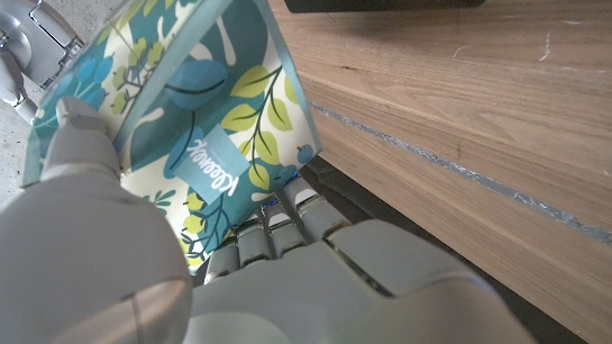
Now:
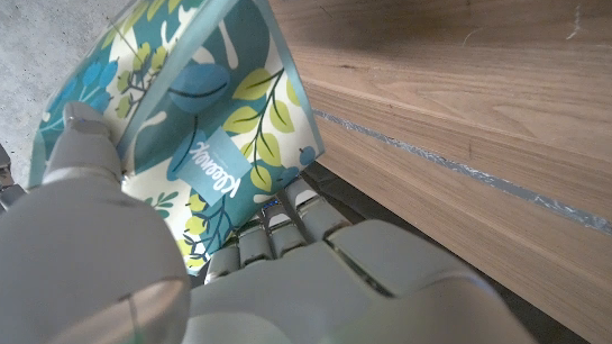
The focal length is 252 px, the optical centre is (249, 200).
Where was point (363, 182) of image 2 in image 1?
[360, 175]
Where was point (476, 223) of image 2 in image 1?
[464, 215]
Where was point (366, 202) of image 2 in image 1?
[363, 195]
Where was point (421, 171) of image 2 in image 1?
[415, 167]
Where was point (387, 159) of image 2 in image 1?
[384, 154]
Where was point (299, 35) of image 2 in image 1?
[303, 35]
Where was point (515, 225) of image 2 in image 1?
[498, 218]
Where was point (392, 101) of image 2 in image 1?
[389, 102]
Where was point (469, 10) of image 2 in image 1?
[459, 28]
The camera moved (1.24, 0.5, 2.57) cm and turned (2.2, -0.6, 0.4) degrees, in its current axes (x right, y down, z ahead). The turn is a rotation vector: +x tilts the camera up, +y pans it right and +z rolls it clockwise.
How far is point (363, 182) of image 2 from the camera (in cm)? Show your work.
Match in image 1: (360, 175)
Lens distortion: small
Without the rotation = (360, 175) rotated by (-2.2, 0.6, -0.4) degrees = (363, 184)
Parallax in y = 184 − 182 = 2 px, too small to triangulate
Depth ≈ 60.5 cm
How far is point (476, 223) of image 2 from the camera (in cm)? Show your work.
Match in image 1: (464, 215)
Lens distortion: small
Without the rotation = (464, 215) rotated by (-2.2, 0.6, -0.4) degrees = (469, 223)
Parallax in x = 469 − 476 = -7 px, too small to triangulate
Depth ≈ 35.7 cm
